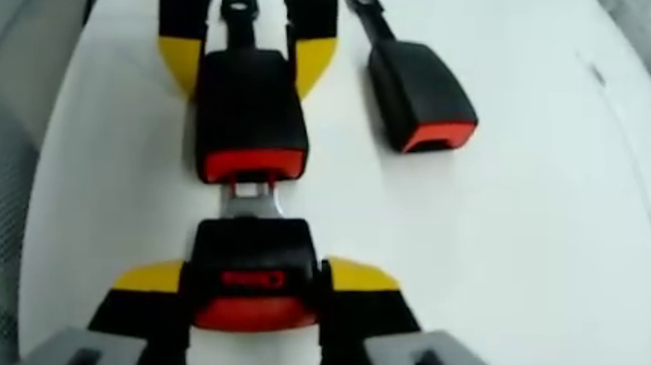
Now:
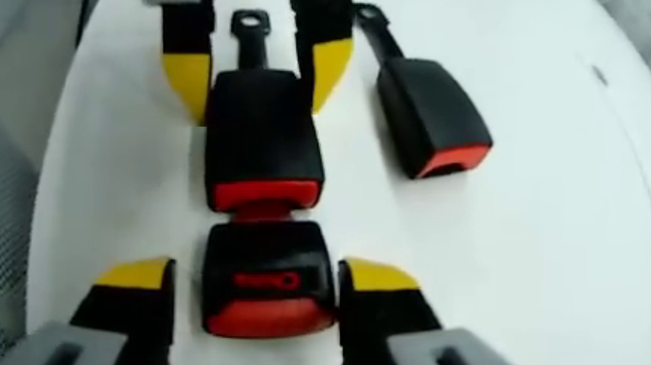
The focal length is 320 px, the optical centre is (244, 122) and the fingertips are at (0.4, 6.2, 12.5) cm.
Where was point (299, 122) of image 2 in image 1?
[286, 97]
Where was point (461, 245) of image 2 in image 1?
[445, 222]
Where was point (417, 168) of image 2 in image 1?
[402, 141]
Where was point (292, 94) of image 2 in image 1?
[278, 76]
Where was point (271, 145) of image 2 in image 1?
[258, 118]
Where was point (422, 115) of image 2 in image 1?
[408, 91]
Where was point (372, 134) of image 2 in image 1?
[361, 112]
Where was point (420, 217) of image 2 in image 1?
[405, 193]
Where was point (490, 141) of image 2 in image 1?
[475, 118]
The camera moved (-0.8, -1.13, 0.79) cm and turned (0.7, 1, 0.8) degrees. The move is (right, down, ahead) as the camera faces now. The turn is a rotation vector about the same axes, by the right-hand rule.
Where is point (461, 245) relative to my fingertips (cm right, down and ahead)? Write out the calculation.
Match in image 1: (445, 222)
Lens distortion: too large to triangulate
Depth by eye: about 13.1 cm
Right of the camera: about 11.5 cm
Down from the camera: about 6.5 cm
Offset = (right, down, depth) - fingertips = (11.5, 6.5, 13.1) - (0.4, 6.2, 12.5) = (11.1, 0.3, 0.6) cm
Between the fingers? no
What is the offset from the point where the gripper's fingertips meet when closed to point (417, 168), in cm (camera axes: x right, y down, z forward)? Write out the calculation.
Match in image 1: (402, 141)
Lens distortion: too large to triangulate
Depth by eye: about 14.4 cm
Right of the camera: about 8.8 cm
Down from the camera: about 2.3 cm
Offset = (right, down, depth) - fingertips = (8.8, 2.3, 14.4) - (0.4, 6.2, 12.5) = (8.4, -3.9, 1.9) cm
Between the fingers? no
